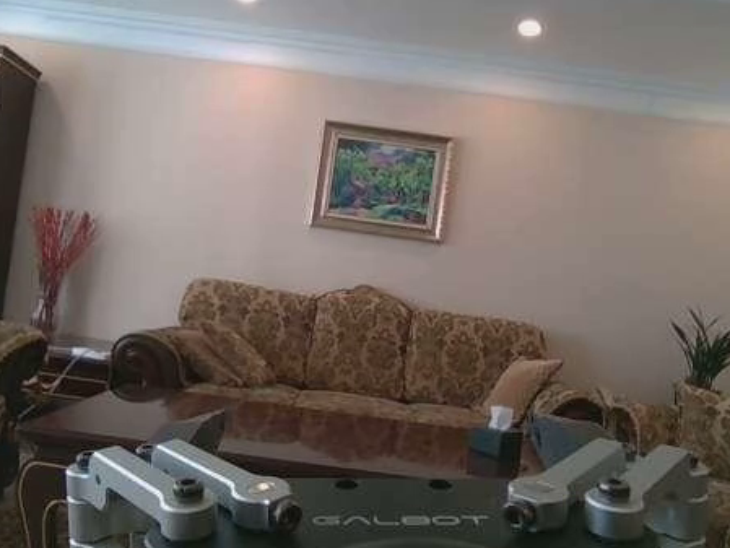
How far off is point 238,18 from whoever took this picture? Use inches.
147.6 inches.

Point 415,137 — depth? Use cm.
384.1 centimetres.

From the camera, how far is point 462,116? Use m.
3.875 metres.

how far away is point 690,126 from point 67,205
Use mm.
3803 millimetres.

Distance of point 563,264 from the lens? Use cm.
382.6 centimetres.

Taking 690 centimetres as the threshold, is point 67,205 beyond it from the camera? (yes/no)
No.

